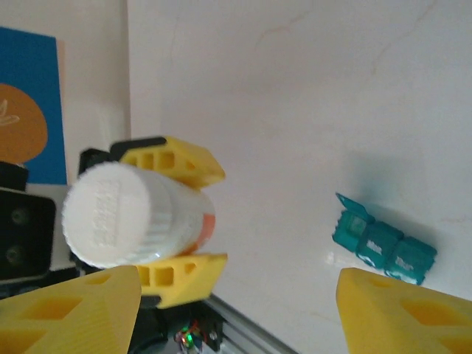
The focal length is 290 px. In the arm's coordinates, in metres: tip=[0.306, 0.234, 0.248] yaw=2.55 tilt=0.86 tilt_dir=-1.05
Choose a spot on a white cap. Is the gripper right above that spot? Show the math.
White cap: at (116, 212)
Going straight down, the gripper lands at: (428, 192)
Error right in the picture ≈ -0.043 m
Error up in the picture ≈ 0.018 m (as if seen from straight overhead; perspective puts the point's pixel below the landing spot)
Picture right, in the arm's axes = (cos(yaw), sin(yaw)) = (cos(2.55), sin(2.55)) = (-0.830, 0.558)
Picture up, in the arm's axes = (-sin(yaw), cos(yaw)) = (-0.558, -0.830)
Move = error right × picture right + error up × picture up = -0.043 × (-0.830, 0.558) + 0.018 × (-0.558, -0.830) = (0.026, -0.039) m
New position = tip + move = (0.306, 0.234) + (0.026, -0.039) = (0.332, 0.195) m
Length of the move = √(0.026² + (-0.039)²) = 0.047 m
Lined up (within 0.02 m)? 0.047 ≥ 0.02, so no
